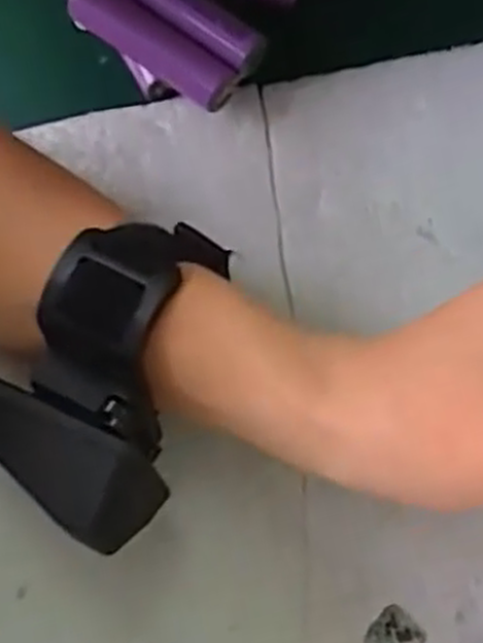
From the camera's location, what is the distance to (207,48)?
0.303m

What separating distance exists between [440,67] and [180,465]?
0.606ft

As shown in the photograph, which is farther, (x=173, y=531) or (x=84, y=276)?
(x=173, y=531)

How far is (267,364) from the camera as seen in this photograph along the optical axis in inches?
8.80

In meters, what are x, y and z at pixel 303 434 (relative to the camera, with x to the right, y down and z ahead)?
(0.017, 0.030, 0.215)

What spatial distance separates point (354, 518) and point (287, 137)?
147mm

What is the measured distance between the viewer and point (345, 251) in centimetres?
29.9

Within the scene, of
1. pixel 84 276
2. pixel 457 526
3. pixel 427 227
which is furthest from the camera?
pixel 427 227

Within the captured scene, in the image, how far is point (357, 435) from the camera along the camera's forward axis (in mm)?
205

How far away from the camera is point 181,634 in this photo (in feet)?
0.871

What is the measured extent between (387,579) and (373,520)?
0.78 inches

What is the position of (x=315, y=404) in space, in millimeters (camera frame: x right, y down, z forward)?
(20, 22, 212)

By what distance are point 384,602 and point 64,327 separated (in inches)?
5.32

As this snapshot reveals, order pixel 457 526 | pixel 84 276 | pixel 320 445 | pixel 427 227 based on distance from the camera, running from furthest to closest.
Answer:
pixel 427 227
pixel 457 526
pixel 84 276
pixel 320 445

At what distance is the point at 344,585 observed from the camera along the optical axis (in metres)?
0.266

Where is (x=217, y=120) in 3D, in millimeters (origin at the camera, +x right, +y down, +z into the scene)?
(-8, -79, 322)

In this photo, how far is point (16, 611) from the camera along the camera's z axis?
10.69 inches

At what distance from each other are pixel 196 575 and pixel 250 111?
0.176m

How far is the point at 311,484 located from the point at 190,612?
5.7cm

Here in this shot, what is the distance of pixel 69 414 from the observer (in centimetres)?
24.7

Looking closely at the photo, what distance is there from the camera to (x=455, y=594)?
259mm

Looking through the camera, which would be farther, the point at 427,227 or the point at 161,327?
the point at 427,227
